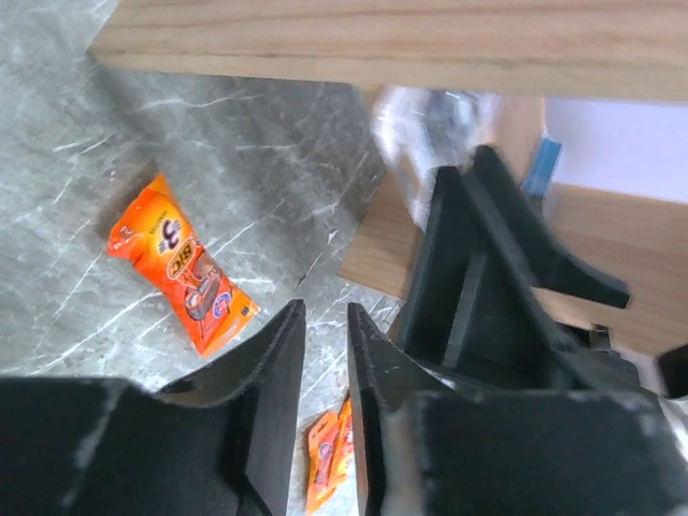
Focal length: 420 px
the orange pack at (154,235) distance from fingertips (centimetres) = 20.2
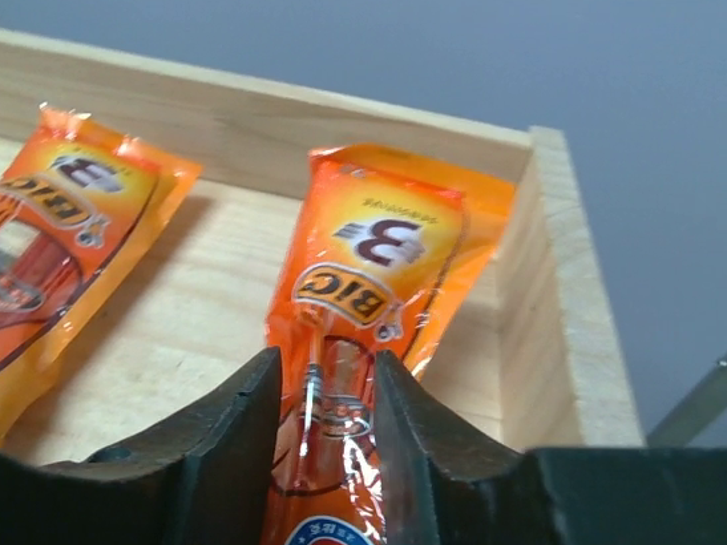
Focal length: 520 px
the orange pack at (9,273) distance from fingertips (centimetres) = 10.8
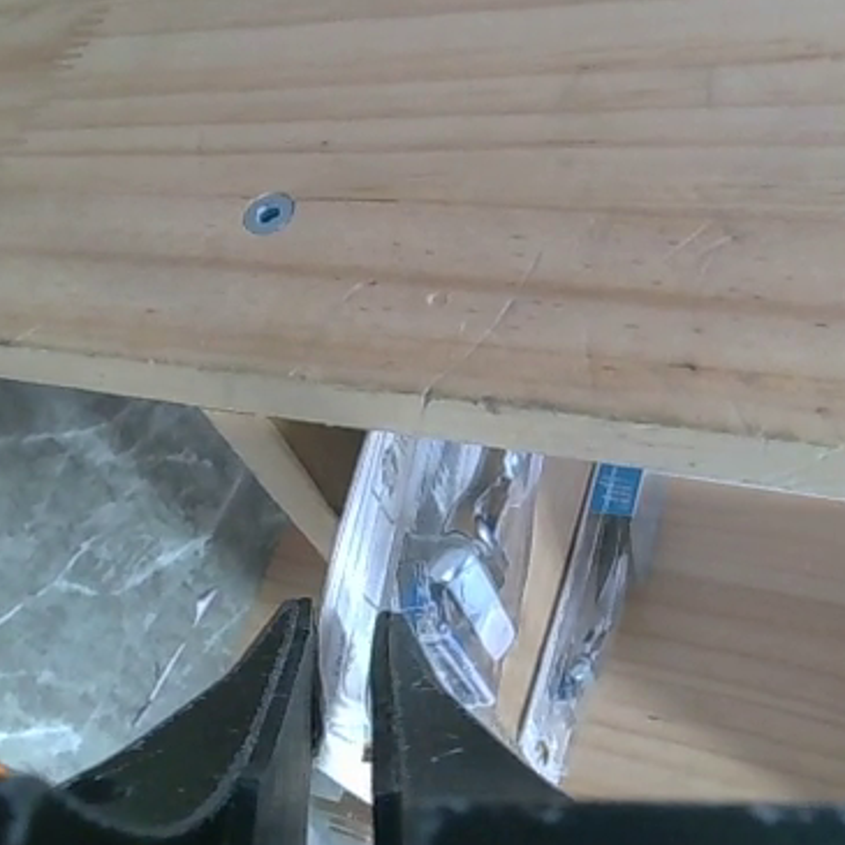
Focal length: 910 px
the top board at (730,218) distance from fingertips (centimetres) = 8.6
